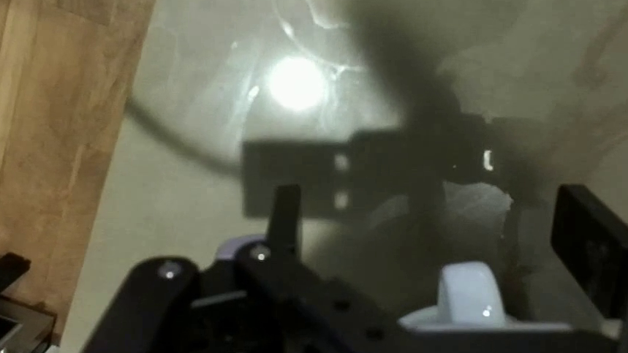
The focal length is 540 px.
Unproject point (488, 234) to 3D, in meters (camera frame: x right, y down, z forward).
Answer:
(0.061, 0.020, 0.185)

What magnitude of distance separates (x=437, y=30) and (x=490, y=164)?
0.048 meters

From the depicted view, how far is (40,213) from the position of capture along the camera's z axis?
3.876 feet

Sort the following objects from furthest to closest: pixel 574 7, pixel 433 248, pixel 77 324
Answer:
pixel 77 324 → pixel 433 248 → pixel 574 7

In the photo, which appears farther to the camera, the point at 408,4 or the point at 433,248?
the point at 433,248

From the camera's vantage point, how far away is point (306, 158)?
182 mm

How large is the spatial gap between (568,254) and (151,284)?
0.115 meters

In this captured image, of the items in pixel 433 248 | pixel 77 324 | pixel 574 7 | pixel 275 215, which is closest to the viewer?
pixel 275 215

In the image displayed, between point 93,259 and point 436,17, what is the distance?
14.8cm

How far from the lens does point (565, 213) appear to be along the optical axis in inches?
6.04

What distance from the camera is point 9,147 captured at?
45.05 inches

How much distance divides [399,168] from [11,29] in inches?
44.42

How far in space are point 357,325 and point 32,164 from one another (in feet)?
4.005

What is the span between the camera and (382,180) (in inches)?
7.18

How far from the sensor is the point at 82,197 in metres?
1.165

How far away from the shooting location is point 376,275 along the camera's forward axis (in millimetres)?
193

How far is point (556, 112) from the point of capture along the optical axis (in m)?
0.171

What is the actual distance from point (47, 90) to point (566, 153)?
3.716 feet

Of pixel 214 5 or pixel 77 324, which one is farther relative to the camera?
pixel 77 324

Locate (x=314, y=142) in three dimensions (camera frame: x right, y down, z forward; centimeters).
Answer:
(0.0, -1.2, 18.0)

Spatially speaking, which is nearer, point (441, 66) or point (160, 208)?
point (441, 66)

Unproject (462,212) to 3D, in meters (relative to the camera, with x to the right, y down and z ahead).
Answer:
(0.051, 0.012, 0.183)

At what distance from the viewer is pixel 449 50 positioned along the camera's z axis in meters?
0.168
